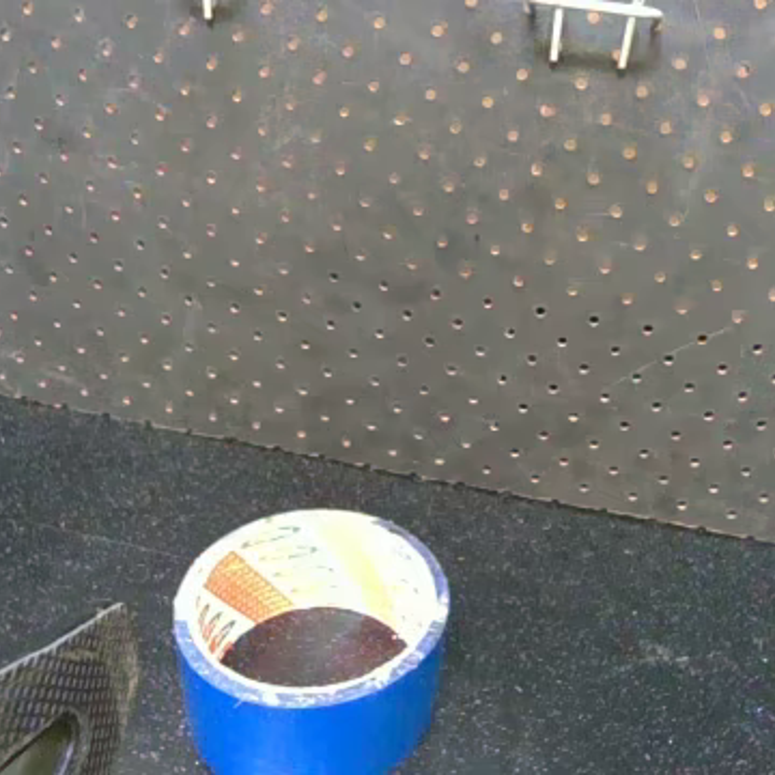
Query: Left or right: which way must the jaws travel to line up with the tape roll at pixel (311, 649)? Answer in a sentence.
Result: The lateral correction needed for the tape roll at pixel (311, 649) is to the left.
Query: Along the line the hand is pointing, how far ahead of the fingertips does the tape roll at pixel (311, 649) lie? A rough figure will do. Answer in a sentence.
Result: Counting only the direction the gripper points, the tape roll at pixel (311, 649) is ahead of the jaw tips by 12 centimetres.
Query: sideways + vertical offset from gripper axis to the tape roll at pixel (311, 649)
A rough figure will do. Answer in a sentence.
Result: It's 6 centimetres to the left and 15 centimetres down in the gripper's frame.
